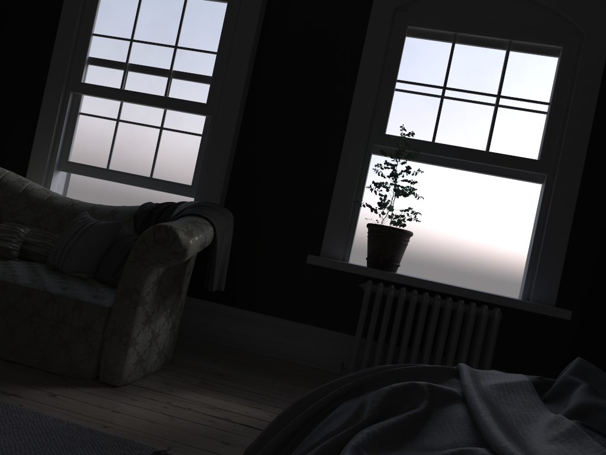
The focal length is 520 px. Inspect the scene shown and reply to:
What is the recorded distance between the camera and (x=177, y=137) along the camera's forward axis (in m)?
4.65

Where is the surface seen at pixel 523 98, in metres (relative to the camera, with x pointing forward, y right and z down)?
(4.14, 1.74, -1.10)

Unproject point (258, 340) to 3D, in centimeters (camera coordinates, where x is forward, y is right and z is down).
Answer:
(445, -38, 87)

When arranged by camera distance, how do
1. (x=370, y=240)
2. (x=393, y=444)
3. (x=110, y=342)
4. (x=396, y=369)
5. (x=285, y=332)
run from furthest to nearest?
(x=285, y=332) → (x=370, y=240) → (x=110, y=342) → (x=396, y=369) → (x=393, y=444)

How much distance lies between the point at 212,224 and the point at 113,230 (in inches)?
35.1

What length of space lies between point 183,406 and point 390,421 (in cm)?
194

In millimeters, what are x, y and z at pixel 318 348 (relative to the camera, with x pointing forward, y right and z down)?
(4380, 131, 918)

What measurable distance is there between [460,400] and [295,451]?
0.48 m

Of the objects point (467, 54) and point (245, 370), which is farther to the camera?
point (467, 54)

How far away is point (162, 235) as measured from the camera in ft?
9.44

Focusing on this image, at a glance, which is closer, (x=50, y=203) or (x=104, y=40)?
(x=50, y=203)

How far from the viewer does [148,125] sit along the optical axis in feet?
15.4

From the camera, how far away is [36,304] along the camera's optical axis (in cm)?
300

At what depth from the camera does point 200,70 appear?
4585mm

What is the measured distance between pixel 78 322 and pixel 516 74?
3.65 m

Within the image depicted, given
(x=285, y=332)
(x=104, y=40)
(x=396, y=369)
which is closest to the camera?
(x=396, y=369)

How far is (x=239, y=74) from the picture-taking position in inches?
176

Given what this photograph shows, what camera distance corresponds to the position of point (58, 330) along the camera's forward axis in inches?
117

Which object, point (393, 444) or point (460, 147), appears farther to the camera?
point (460, 147)

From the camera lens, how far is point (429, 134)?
13.9ft

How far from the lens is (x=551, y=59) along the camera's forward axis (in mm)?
4118

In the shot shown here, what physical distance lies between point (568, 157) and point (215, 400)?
313 cm

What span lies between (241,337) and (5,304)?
1920mm
